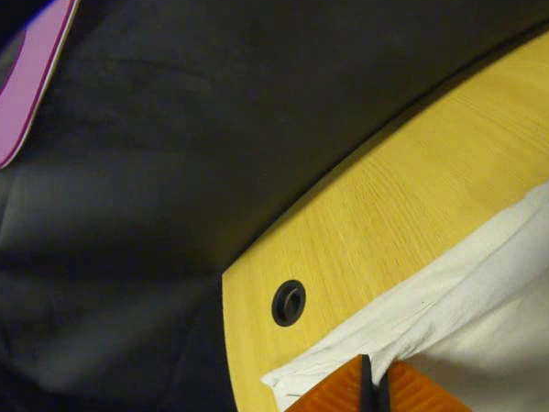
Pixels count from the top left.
Q1. the depth at pixel column 452, row 364? I need it in centimetres. Just the number.
A1. 10.9

Q2. the depth at pixel column 460, row 331? I need it in centimetres. Just the number.
A2. 11.2

Q3. the depth at pixel column 516, row 285? I need it in centimetres. Just the number.
A3. 10.1

Q4. the depth at pixel column 371, row 392? I need it in centimetres. Just the number.
A4. 8.9

Q5. the depth at pixel column 480, row 370? I need it in centimetres. Just the number.
A5. 9.8

